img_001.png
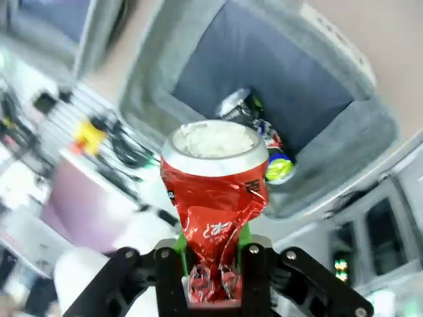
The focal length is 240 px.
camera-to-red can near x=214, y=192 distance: 11 centimeters
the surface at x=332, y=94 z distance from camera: 27 centimeters
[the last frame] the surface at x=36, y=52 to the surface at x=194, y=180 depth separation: 17 centimeters
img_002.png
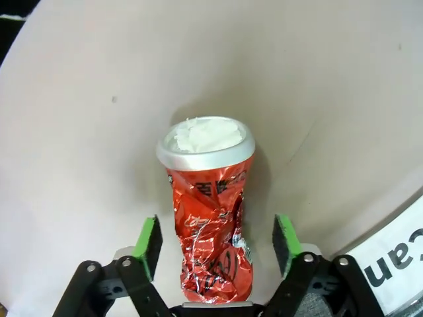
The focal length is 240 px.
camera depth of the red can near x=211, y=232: 12 centimeters
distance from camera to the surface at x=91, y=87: 13 centimeters
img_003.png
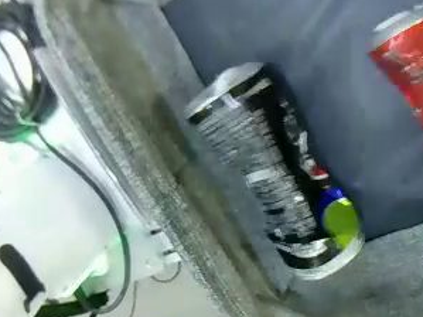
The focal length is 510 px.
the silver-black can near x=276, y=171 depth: 29 centimeters
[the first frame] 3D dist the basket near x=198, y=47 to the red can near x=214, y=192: 24 centimeters
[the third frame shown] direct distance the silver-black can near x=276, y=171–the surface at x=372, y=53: 9 centimeters
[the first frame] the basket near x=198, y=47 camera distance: 28 centimeters
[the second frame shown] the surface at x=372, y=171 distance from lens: 15 centimeters
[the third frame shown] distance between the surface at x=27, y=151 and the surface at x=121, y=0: 29 centimeters
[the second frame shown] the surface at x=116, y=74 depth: 13 centimeters
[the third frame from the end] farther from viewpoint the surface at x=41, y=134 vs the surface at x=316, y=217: the surface at x=316, y=217
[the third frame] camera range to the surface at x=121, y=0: 31 centimeters
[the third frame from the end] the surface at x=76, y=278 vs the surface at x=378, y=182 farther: the surface at x=378, y=182
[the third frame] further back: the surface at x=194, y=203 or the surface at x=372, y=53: the surface at x=194, y=203
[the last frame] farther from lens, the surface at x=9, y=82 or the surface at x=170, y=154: the surface at x=9, y=82
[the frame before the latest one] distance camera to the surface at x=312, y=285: 9 centimeters
